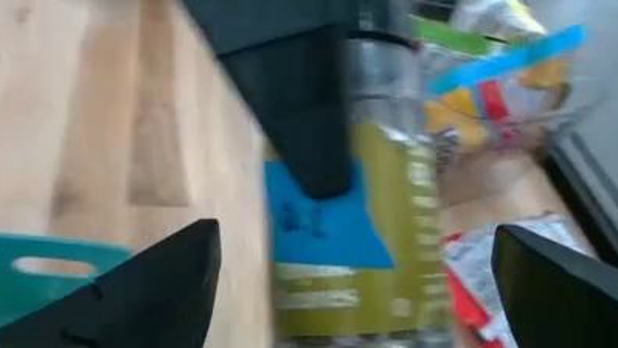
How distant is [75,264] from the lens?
246 millimetres

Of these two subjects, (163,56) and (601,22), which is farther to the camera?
(601,22)

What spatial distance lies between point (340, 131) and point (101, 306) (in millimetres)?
59

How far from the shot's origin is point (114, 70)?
15.61 inches

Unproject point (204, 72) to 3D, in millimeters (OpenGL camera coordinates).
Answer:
(-89, 87, -426)

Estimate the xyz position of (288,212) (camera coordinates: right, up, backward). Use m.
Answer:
(-0.005, -0.008, -0.113)

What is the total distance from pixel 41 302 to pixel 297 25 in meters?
0.213

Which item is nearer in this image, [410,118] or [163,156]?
[410,118]

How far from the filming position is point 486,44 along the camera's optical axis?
0.338 meters

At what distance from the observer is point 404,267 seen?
10.7cm

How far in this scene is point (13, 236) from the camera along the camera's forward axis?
8.69 inches

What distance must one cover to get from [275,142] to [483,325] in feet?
0.825

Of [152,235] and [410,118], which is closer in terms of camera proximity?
[410,118]

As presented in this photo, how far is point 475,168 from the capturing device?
14.52 inches

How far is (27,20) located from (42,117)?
115 mm

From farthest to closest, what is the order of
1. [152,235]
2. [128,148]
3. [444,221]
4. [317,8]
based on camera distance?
[444,221], [128,148], [152,235], [317,8]

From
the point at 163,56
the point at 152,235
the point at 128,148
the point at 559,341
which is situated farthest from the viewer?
the point at 163,56

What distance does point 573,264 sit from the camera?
81mm

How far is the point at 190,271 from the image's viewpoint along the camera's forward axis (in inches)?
3.46

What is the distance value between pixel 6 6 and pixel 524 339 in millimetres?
464

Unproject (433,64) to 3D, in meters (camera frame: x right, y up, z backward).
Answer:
(0.082, 0.072, -0.327)

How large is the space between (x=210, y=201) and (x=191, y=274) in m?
0.253

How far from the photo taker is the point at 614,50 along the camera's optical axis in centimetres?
310.8
